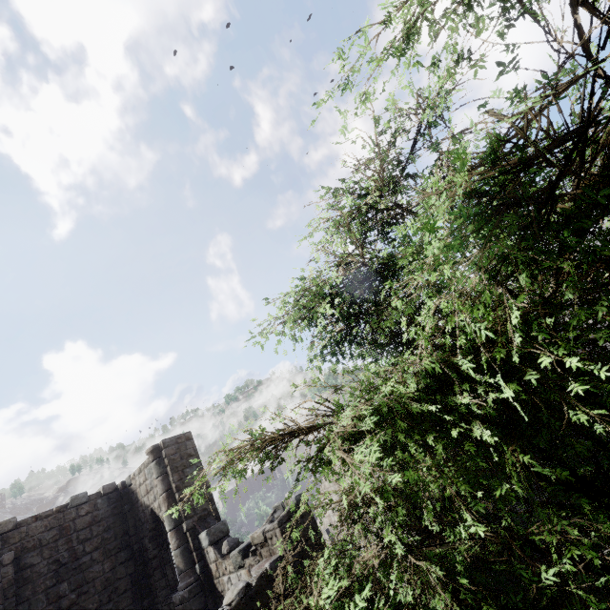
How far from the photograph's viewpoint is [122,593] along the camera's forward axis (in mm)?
12352

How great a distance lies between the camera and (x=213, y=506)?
11.8m

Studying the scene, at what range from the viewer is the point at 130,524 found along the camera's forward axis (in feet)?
44.5

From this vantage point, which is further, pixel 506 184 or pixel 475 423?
pixel 475 423

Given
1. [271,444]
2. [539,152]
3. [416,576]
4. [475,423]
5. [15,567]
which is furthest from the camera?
[15,567]

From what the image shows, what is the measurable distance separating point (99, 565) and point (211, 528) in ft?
20.0

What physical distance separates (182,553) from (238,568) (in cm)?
256

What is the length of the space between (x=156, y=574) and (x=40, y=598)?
3797mm

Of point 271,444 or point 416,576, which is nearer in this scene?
point 271,444

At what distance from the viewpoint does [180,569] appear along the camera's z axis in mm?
10422

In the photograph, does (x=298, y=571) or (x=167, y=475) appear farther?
(x=167, y=475)

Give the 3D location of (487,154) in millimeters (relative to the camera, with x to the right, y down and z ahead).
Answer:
(1108, -911, 1852)

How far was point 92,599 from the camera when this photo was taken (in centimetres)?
1175

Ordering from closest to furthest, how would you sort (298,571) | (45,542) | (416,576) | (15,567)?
(416,576) → (298,571) → (15,567) → (45,542)

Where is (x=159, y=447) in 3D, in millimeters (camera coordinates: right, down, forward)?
(-5793, 5679, 12156)

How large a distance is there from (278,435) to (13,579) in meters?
14.9

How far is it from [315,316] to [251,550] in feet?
29.7

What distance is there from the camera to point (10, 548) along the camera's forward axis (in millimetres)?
11227

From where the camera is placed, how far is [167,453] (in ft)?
39.1

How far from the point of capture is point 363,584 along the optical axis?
14.0ft

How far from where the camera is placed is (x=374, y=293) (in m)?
4.38

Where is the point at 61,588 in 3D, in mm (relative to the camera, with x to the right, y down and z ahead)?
(-9126, 10626, 11430)

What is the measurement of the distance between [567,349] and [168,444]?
1344 centimetres
